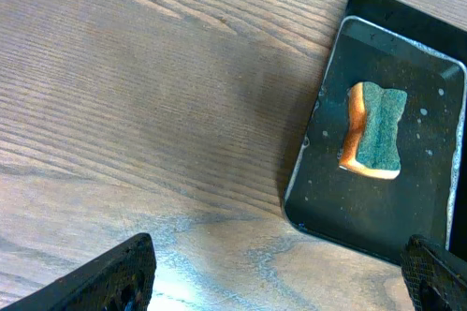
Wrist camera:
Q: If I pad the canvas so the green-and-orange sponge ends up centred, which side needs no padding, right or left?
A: left
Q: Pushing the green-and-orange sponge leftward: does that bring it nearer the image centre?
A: yes
